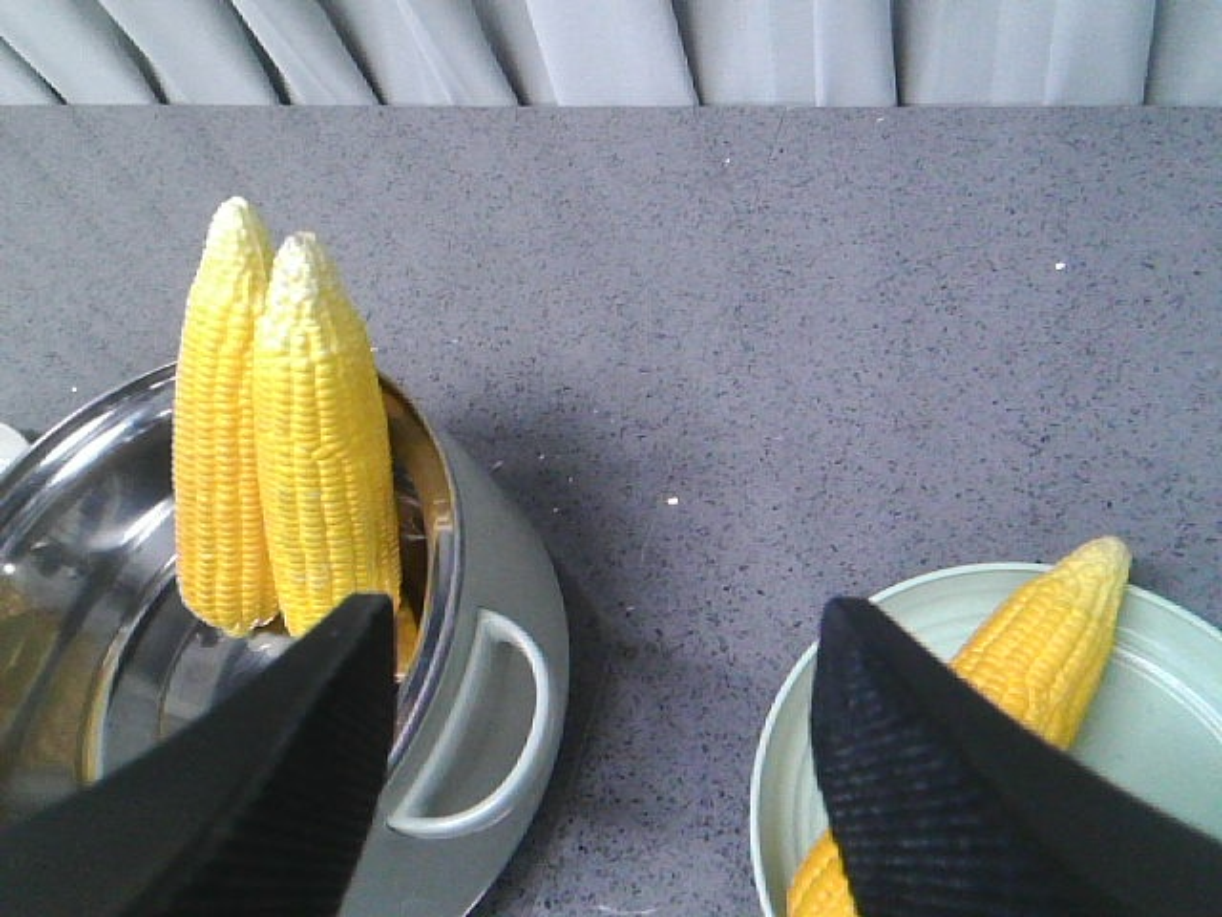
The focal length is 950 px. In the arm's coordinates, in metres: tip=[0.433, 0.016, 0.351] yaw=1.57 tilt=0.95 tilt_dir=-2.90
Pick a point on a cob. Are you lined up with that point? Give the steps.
Cob: pixel (1037, 658)
Going straight down, the gripper lands at: (815, 882)
Error right in the image ≈ 0.083 m
Error up in the image ≈ 0.067 m
Image right, in the arm's axes = (cos(yaw), sin(yaw)) = (cos(1.57), sin(1.57)) = (0.001, 1.000)
Image up, in the arm's axes = (-sin(yaw), cos(yaw)) = (-1.000, 0.001)
Move = error right × image right + error up × image up = 0.083 × (0.001, 1.000) + 0.067 × (-1.000, 0.001) = (-0.067, 0.083) m
New position = tip + move = (0.433, 0.016) + (-0.067, 0.083) = (0.366, 0.099) m
Distance to move = √((-0.067)² + 0.083²) = 0.107 m
Lined up (within 0.02 m)? 0.107 ≥ 0.02, so no
